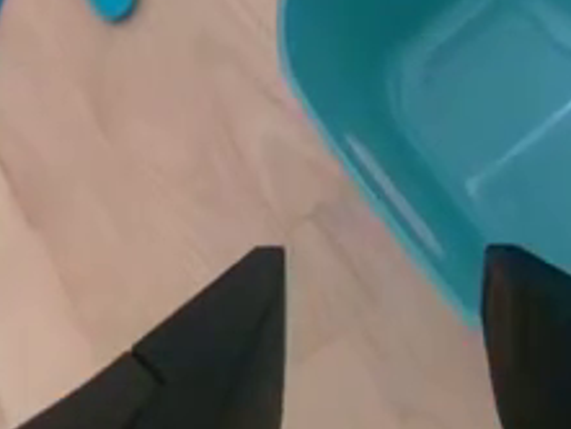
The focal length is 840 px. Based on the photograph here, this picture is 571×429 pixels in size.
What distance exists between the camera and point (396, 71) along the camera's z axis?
31.0cm

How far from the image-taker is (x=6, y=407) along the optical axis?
0.353 metres

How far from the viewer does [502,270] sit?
3.90 inches

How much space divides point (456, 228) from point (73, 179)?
0.166 meters

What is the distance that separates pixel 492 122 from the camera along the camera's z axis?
0.299 metres

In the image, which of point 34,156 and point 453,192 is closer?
point 453,192

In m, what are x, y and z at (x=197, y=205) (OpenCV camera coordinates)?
(-0.035, -0.004, 0.336)

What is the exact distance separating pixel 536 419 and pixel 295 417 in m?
0.230

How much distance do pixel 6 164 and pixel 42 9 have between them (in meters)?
0.072

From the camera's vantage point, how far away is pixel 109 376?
0.072m

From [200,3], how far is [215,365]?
29.5 cm

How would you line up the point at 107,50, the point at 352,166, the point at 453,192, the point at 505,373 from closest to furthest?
the point at 505,373 < the point at 352,166 < the point at 453,192 < the point at 107,50

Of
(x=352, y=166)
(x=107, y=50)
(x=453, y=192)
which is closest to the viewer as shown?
(x=352, y=166)

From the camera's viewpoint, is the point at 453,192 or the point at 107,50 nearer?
the point at 453,192

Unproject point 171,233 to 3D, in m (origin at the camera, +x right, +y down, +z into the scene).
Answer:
(-0.045, 0.007, 0.339)

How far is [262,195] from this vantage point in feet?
1.077

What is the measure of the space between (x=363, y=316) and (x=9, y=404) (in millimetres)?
153

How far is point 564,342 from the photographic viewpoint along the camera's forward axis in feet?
0.266

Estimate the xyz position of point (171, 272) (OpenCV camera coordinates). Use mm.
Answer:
(-45, 22, 337)

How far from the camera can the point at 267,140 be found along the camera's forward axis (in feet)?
1.084

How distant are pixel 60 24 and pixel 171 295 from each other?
13.4cm

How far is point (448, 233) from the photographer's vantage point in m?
0.273

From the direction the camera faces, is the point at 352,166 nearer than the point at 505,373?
No
